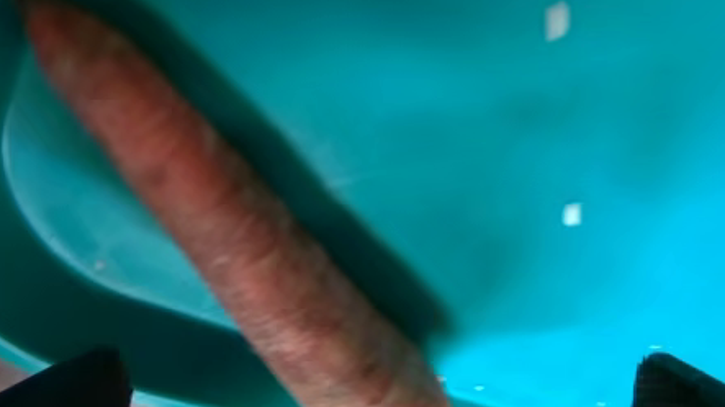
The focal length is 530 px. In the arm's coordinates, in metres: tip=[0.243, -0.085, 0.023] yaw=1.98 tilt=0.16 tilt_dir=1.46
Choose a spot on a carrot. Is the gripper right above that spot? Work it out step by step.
Carrot: pixel (354, 371)
Spot straight below the gripper: (368, 306)
Gap right in the image ≈ -0.004 m
Gap up in the image ≈ -0.009 m
Image right, in the arm's axes = (cos(yaw), sin(yaw)) = (cos(1.98), sin(1.98)) = (-0.398, 0.917)
Image up, in the arm's axes = (-sin(yaw), cos(yaw)) = (-0.917, -0.398)
Move = gap right × image right + gap up × image up = -0.004 × (-0.398, 0.917) + (-0.009) × (-0.917, -0.398) = (0.010, 0.000) m
Target = tip + move = (0.243, -0.085) + (0.010, 0.000) = (0.253, -0.085) m
Distance to move = √(0.010² + 0.000²) = 0.010 m
Lined up (within 0.02 m)? 0.010 < 0.02, so yes
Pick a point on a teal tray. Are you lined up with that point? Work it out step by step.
Teal tray: pixel (441, 121)
Spot straight below the gripper: (368, 306)
Gap right in the image ≈ 0.015 m
Gap up in the image ≈ 0.035 m
Image right, in the arm's axes = (cos(yaw), sin(yaw)) = (cos(1.98), sin(1.98)) = (-0.398, 0.917)
Image up, in the arm's axes = (-sin(yaw), cos(yaw)) = (-0.917, -0.398)
Move = gap right × image right + gap up × image up = 0.015 × (-0.398, 0.917) + 0.035 × (-0.917, -0.398) = (-0.038, 0.000) m
Target = tip + move = (0.243, -0.085) + (-0.038, 0.000) = (0.205, -0.085) m
Distance to move = √((-0.038)² + 0.000²) = 0.038 m
Lined up (within 0.02 m)? 0.038 ≥ 0.02, so no
